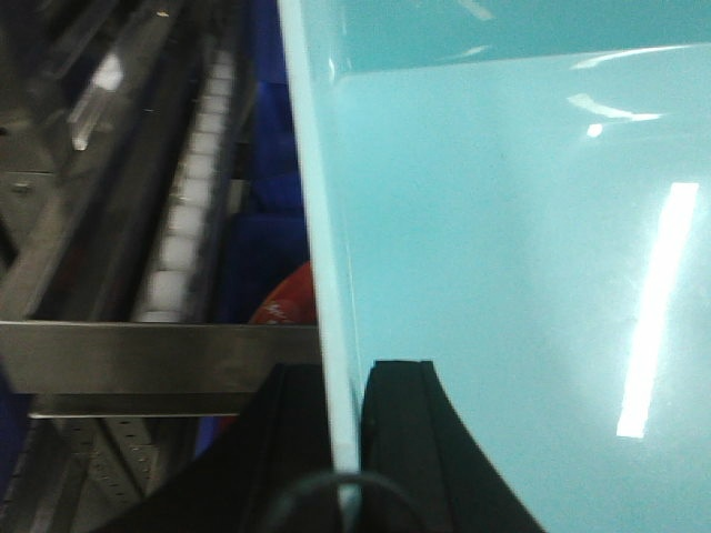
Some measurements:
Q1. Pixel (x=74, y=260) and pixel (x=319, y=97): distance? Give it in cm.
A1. Around 29.8 cm, point to point.

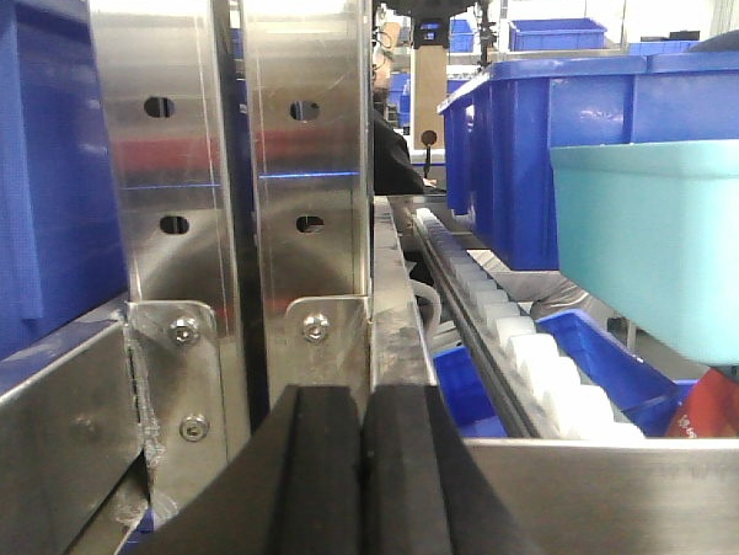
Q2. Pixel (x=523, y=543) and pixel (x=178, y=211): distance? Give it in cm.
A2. Around 20.8 cm, point to point.

